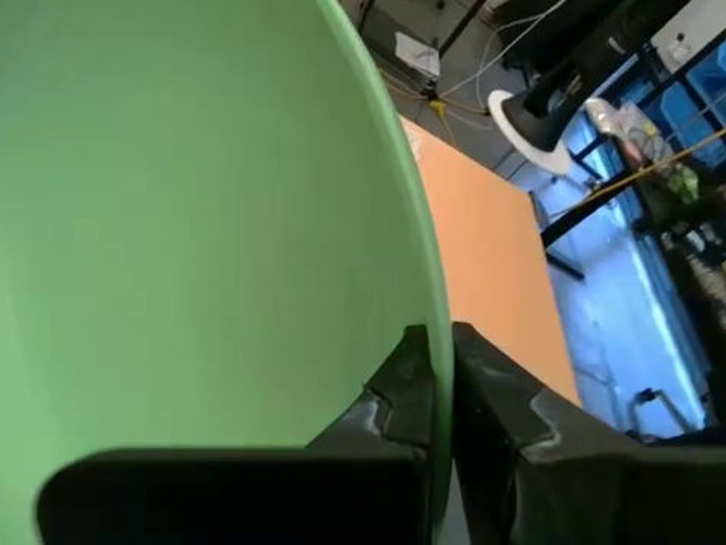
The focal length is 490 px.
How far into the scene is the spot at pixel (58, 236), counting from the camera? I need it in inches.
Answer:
It's 8.1 in away.
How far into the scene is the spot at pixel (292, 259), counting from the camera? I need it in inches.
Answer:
It's 6.0 in away.
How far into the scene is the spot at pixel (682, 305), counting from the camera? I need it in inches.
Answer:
It's 54.2 in away.
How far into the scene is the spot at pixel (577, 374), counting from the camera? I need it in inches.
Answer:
It's 90.2 in away.
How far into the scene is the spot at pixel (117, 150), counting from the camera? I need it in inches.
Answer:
It's 7.0 in away.
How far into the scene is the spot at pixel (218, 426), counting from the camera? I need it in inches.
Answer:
It's 7.1 in away.
